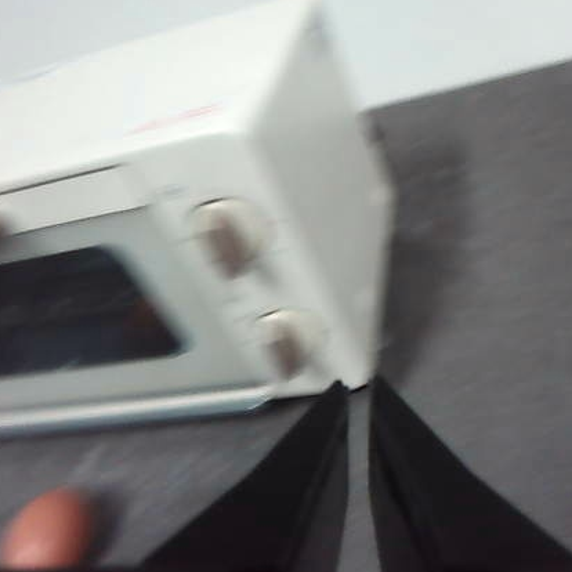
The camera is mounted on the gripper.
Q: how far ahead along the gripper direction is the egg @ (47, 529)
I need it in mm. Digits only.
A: 165
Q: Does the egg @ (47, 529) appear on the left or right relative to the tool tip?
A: left
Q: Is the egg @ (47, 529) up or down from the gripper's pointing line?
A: down
